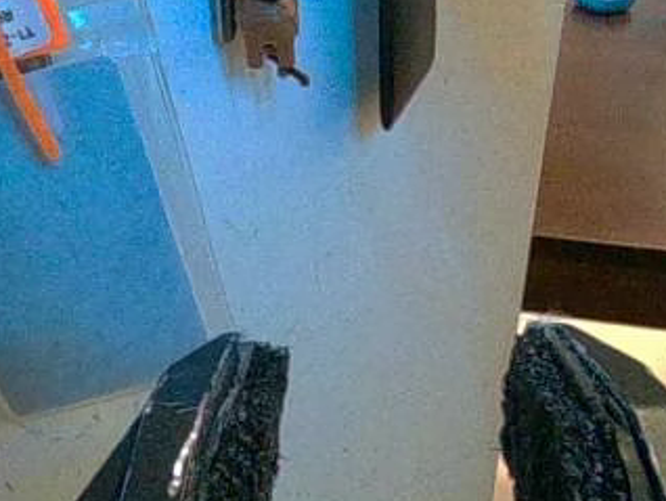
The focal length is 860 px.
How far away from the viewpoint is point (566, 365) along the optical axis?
0.315 ft

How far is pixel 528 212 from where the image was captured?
471 mm

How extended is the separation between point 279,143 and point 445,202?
12.9cm

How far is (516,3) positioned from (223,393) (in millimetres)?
316

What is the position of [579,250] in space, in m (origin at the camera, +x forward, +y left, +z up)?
(0.542, -0.154, 0.000)

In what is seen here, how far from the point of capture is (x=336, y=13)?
26.4 centimetres

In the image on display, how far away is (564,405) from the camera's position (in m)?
0.09

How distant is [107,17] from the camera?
15.4 centimetres

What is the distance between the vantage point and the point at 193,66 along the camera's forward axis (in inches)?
8.64

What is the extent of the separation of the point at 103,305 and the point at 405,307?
205 mm

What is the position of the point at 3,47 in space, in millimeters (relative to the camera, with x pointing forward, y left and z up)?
(147, 58, 36)

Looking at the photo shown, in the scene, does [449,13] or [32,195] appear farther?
[449,13]

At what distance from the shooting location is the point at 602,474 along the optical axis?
0.264 ft

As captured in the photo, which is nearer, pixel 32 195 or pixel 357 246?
pixel 32 195

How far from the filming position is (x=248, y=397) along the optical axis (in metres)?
0.10

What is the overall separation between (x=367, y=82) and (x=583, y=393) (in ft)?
0.70

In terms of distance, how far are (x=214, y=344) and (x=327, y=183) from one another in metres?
0.18

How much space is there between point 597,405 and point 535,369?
0.01 metres

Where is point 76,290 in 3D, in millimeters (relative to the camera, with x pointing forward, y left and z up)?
(175, 53, -8)

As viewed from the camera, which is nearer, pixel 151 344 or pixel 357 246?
pixel 151 344

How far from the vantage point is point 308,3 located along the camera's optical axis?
0.25m
